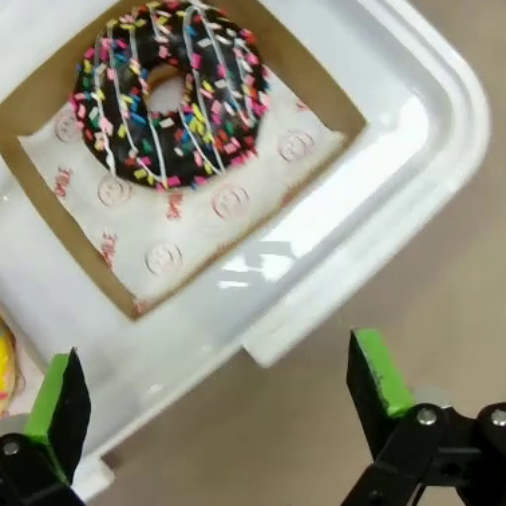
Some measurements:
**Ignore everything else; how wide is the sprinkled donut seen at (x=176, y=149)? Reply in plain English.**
Around 88 mm across.

